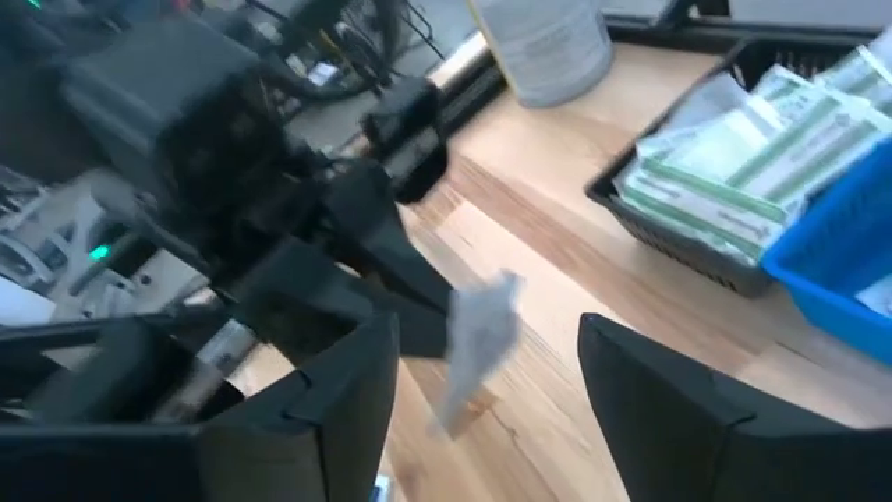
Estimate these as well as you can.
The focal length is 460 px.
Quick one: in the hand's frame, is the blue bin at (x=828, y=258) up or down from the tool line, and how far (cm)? Go 2.1 centimeters down.
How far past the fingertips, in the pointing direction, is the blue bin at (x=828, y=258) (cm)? It's 10.2 centimeters.
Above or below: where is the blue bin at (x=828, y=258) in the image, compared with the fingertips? The blue bin at (x=828, y=258) appears above the fingertips in the image.
